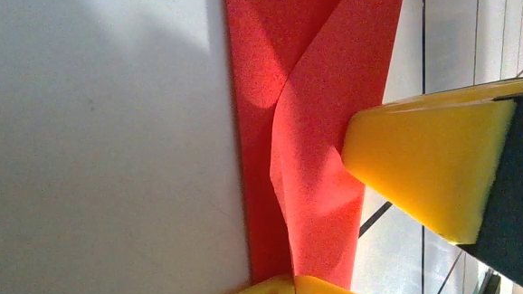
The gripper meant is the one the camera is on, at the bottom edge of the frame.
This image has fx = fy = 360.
1. How far should I advance the hand so its fingertips are level with the red paper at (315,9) (centimeters)? Round it. Leave out the unit.
3
2. Before approaching the red paper, how far must I move horizontally and vertically to be lined up (centimeters)? Round it.
right 1 / up 7
